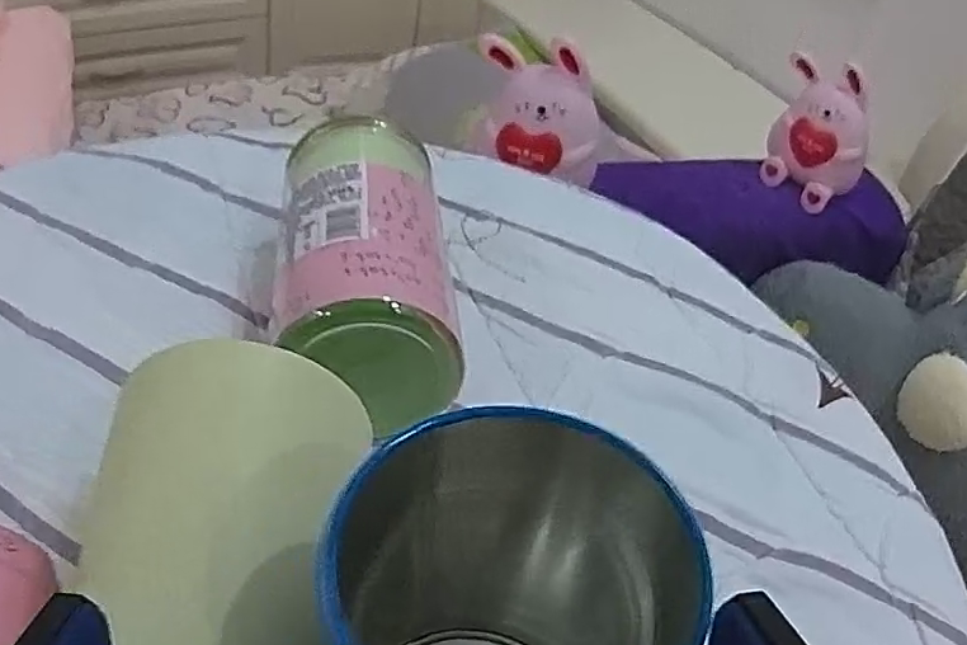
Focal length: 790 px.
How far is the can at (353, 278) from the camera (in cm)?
27.4
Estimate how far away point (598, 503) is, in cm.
14.9
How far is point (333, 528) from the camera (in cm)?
12.9
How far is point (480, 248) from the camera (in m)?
0.376
